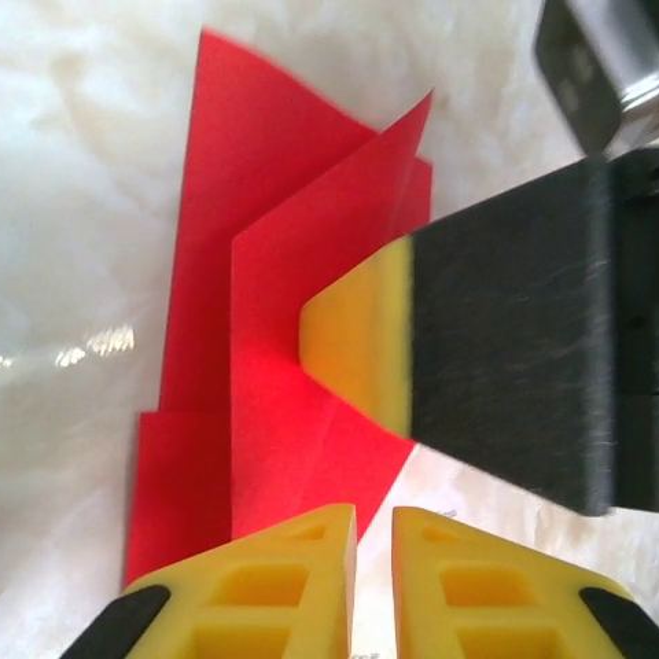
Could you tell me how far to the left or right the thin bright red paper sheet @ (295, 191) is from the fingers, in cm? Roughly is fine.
left: 2cm
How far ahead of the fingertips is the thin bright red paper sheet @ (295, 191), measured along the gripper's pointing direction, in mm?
around 84mm
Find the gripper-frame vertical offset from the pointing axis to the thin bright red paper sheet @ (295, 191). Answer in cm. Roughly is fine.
up: 4cm
